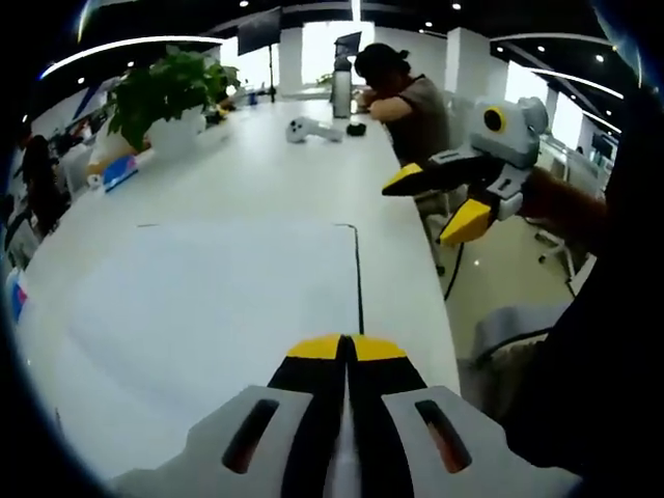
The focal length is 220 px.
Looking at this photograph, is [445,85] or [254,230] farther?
[445,85]

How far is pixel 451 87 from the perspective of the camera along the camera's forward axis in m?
3.32

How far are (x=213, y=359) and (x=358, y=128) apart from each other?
0.54 metres

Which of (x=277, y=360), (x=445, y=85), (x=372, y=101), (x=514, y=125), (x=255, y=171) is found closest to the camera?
(x=277, y=360)

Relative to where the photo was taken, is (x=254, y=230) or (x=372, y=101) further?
(x=372, y=101)

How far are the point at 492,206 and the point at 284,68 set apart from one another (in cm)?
527.3

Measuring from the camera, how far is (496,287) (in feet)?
3.71

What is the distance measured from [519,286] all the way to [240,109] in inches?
89.77

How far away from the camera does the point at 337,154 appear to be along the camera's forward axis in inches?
15.34

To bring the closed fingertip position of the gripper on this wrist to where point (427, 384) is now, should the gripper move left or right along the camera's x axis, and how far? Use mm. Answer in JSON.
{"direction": "right", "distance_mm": 55}

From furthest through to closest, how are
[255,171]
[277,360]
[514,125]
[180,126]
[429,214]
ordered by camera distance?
1. [429,214]
2. [180,126]
3. [255,171]
4. [514,125]
5. [277,360]

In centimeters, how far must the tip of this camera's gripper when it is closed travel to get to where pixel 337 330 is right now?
0.7

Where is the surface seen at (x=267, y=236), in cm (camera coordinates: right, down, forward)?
(-7.1, -0.7, 19.8)

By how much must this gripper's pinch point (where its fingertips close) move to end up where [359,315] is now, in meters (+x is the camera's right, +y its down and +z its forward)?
(0.014, 0.000, 0.022)

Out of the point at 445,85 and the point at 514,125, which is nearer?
the point at 514,125

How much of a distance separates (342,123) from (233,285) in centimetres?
62.9

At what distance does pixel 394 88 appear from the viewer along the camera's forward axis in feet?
2.17

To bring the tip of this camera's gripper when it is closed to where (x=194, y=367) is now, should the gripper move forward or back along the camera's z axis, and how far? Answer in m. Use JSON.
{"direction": "back", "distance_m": 0.026}

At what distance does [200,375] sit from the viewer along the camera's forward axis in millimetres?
96

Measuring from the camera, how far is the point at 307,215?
234 mm

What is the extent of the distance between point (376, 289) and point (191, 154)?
58.8 cm

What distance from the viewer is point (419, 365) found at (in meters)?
0.12

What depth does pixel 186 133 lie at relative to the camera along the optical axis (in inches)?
15.86

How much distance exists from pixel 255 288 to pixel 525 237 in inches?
89.91

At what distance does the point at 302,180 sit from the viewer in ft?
0.99

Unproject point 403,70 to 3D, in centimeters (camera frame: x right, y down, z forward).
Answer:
(23.0, -65.5, 61.8)

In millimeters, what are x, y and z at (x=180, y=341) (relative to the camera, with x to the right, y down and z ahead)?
(-112, 68, 109)
